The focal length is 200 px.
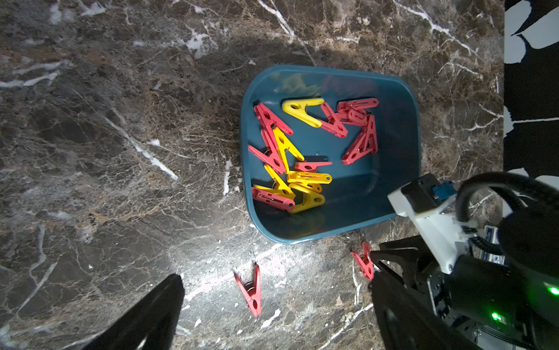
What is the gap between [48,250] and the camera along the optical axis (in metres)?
0.176

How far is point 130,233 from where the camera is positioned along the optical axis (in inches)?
7.85

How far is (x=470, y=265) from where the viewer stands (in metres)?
0.194

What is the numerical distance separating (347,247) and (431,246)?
0.391 ft

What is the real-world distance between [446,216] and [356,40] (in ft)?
0.848

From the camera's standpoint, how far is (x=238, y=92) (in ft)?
0.780

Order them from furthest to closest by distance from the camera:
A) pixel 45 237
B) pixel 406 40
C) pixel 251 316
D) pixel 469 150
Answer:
pixel 469 150 → pixel 406 40 → pixel 251 316 → pixel 45 237

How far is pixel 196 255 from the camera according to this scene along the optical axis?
22.4 centimetres

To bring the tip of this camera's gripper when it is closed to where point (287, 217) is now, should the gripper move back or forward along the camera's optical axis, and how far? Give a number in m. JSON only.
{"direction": "forward", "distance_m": 0.150}

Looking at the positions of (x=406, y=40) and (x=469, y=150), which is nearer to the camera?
(x=406, y=40)

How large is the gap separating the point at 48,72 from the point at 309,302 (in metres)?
0.377

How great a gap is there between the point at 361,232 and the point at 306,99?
0.216 meters

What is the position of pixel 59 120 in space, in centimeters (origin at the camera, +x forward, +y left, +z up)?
(17.7, 19.5, 4.2)

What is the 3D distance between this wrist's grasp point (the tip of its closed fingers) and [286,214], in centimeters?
15.3

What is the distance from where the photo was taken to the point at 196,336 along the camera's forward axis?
22.6 cm

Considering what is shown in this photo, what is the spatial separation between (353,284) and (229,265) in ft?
0.678

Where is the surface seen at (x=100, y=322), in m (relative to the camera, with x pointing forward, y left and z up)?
(0.192, 0.171, -0.140)

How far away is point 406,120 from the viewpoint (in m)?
0.273

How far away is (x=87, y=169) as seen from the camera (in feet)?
0.608

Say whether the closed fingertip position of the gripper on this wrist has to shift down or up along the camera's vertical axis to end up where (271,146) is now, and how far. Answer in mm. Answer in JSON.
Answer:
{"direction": "up", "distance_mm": 77}

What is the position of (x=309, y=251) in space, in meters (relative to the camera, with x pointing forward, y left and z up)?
(0.281, -0.050, -0.110)

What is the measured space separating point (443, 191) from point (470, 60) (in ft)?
1.349

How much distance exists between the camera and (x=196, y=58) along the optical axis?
0.718 feet

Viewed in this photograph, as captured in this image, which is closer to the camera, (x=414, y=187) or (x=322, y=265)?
(x=414, y=187)

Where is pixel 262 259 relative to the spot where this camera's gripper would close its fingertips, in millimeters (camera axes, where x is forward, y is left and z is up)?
(159, 16, -58)

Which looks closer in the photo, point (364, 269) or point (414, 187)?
point (414, 187)

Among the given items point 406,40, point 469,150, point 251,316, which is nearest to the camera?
point 251,316
